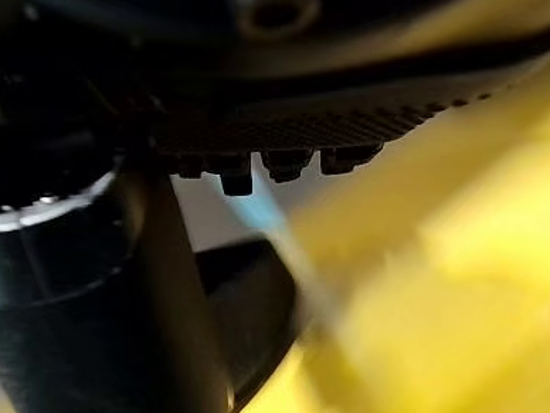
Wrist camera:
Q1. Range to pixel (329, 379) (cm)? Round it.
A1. It's about 12 centimeters away.

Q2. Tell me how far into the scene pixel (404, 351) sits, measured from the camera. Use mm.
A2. Around 116 millimeters.

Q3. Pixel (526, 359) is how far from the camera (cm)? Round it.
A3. It's roughly 10 centimeters from the lens.

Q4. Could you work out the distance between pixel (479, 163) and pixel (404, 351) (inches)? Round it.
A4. Just about 3 inches.

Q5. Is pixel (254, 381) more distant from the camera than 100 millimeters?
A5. no

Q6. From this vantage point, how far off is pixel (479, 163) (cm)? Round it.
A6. Pixel (479, 163) sits about 16 centimeters away.

